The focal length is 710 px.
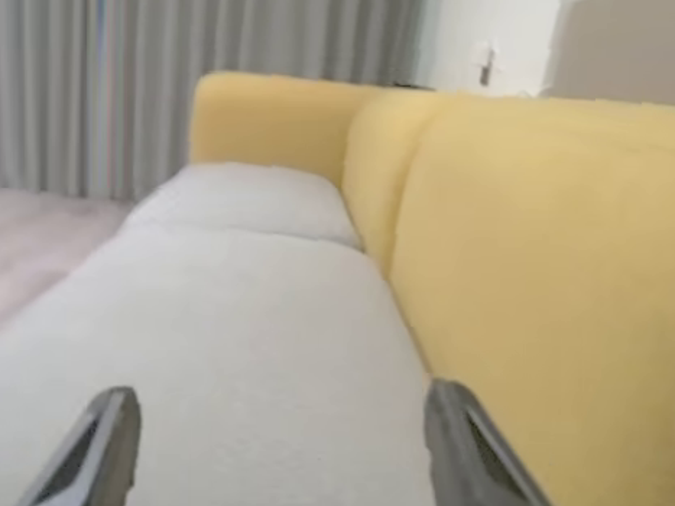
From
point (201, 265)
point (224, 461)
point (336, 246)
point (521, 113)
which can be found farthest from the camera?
point (336, 246)

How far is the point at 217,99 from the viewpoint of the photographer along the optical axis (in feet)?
8.887

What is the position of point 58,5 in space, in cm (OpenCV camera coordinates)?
(-130.8, -115.2, 339.5)

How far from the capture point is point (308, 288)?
3.635ft

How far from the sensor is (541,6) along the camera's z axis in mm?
1787

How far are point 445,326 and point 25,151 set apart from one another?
3.109m

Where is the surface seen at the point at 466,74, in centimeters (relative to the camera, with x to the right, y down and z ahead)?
(40.5, -56.5, 244.3)

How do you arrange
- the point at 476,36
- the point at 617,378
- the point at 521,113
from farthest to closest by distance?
the point at 476,36 → the point at 521,113 → the point at 617,378

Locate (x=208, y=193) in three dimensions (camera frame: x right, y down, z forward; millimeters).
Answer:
(-347, -157, 1918)

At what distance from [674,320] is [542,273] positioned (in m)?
0.207

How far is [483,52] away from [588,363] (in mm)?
1813

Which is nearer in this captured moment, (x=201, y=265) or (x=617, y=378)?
(x=617, y=378)

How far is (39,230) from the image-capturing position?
273.7 centimetres

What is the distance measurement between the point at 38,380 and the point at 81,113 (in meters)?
3.090

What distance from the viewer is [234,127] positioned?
2714 mm

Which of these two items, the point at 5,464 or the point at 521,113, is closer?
the point at 5,464

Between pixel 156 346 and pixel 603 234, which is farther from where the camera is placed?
pixel 156 346

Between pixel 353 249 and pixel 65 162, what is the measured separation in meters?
2.503

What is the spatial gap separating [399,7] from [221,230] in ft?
7.848

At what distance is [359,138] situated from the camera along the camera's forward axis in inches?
92.91

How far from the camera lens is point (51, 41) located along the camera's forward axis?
3.422 meters

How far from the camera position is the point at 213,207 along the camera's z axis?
67.48 inches

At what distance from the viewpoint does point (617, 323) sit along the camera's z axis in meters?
0.522
